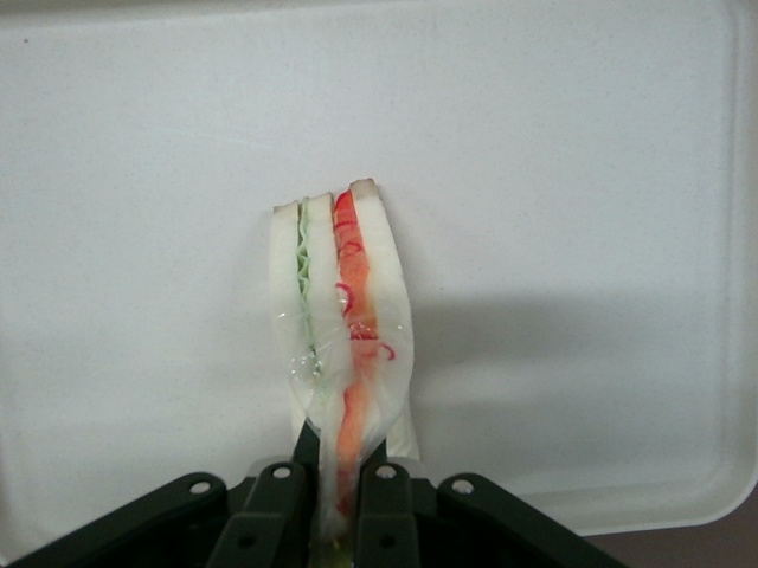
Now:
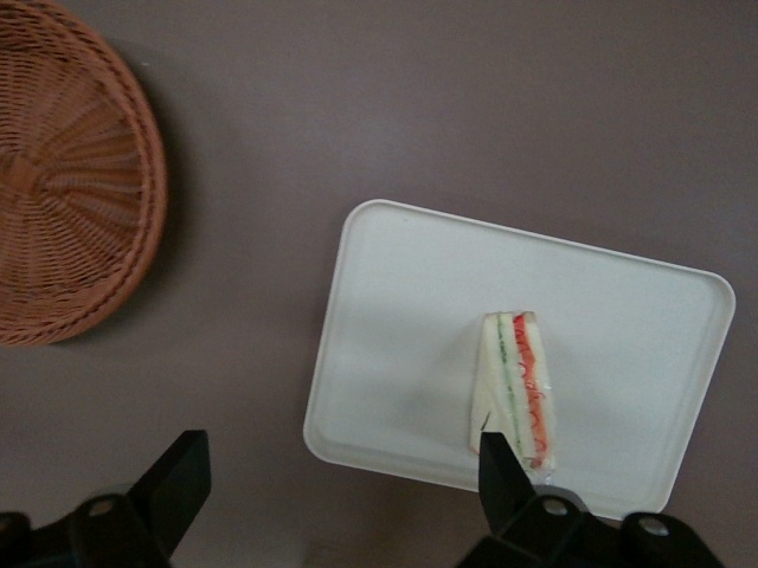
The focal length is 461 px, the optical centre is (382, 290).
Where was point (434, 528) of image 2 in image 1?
out of view
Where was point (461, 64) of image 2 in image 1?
out of view
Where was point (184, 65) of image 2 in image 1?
out of view
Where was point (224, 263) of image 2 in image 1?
out of view
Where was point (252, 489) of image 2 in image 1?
out of view
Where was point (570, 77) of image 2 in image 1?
out of view
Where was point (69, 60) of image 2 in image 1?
out of view
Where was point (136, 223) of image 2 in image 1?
out of view
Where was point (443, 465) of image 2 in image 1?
hidden
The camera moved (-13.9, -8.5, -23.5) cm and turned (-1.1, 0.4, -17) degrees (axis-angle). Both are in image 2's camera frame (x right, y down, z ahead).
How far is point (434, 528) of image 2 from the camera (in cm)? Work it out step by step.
Same point in image 1: out of view, so can't triangulate
Depth ≈ 48.3 cm
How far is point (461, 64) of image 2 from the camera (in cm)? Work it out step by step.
Same point in image 1: out of view, so can't triangulate
Depth ≈ 40.9 cm
